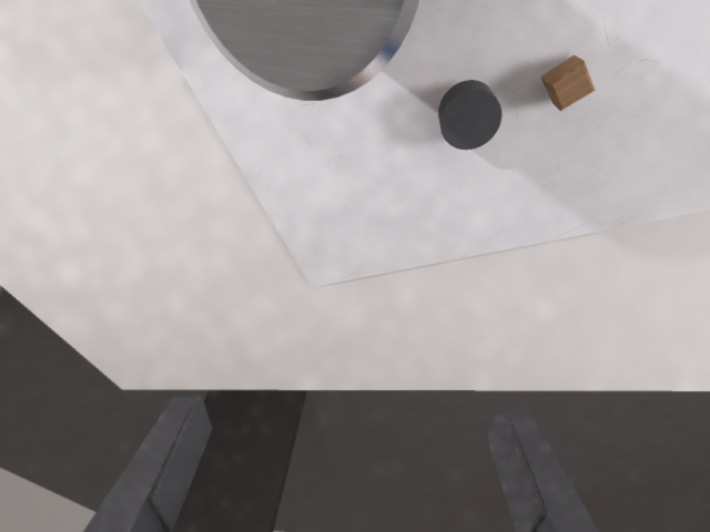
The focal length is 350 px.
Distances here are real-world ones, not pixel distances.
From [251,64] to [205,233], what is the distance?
0.236 metres

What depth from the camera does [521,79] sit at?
204mm

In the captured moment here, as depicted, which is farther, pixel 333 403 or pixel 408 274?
pixel 333 403

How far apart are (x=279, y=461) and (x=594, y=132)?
5.475ft

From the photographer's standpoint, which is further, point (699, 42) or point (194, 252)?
point (194, 252)

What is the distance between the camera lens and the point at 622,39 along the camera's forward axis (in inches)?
7.34

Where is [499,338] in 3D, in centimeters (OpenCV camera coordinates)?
(14.9, 7.5, 36.0)

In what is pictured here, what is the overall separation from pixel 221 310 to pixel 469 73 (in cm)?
32.3

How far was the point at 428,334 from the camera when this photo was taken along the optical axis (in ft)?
1.211

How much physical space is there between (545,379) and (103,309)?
20.32 inches

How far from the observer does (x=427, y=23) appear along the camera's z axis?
0.631ft

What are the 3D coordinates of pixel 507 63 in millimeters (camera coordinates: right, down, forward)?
(87, -116, 200)

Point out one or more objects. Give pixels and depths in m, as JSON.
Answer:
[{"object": "cube", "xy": [568, 82], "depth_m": 0.187}, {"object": "cap", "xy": [469, 114], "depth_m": 0.201}]

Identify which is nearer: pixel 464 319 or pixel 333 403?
pixel 464 319

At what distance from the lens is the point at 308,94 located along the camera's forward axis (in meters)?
0.109

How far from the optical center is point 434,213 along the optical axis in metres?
0.270

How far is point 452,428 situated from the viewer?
1878 millimetres

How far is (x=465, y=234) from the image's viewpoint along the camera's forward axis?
0.279 m
